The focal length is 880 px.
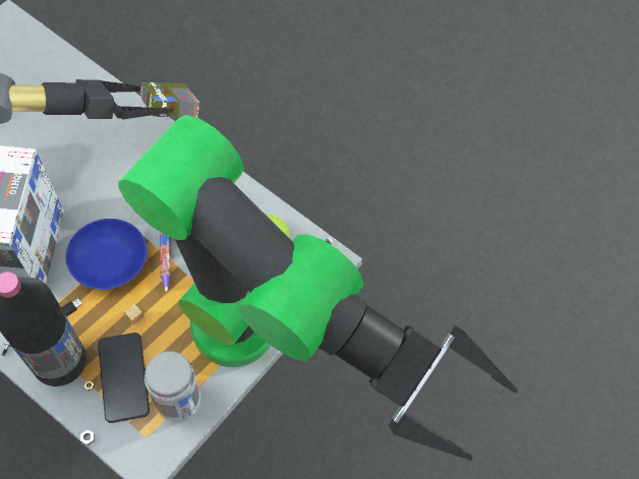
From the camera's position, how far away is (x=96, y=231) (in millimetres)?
1549

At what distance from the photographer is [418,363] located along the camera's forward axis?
1099 millimetres

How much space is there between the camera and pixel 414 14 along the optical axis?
8.653ft

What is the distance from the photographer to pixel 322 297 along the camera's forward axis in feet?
3.433

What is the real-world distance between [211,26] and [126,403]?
1.463m

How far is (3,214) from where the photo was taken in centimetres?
134.8

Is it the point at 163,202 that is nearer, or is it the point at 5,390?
the point at 163,202

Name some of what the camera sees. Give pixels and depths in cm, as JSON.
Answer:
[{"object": "bottle", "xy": [37, 328], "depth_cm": 123.5}, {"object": "bowl", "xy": [106, 253], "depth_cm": 154.4}, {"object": "phone", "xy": [123, 377], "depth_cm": 143.9}, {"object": "box", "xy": [17, 216], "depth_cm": 135.3}]

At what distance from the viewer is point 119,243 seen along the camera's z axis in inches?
61.17

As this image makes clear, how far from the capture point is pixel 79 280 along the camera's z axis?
149.3cm

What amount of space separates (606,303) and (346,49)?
1.032 meters

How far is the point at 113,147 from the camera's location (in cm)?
164.9

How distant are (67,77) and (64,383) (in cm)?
62.0

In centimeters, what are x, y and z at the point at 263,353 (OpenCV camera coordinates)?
(-9.4, 18.9, 146.1)

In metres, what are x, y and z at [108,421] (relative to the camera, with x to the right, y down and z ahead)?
(-0.335, 0.289, 1.406)

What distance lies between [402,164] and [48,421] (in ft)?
3.646

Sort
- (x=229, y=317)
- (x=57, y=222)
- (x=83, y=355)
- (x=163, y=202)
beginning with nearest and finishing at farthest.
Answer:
(x=163, y=202) → (x=229, y=317) → (x=83, y=355) → (x=57, y=222)
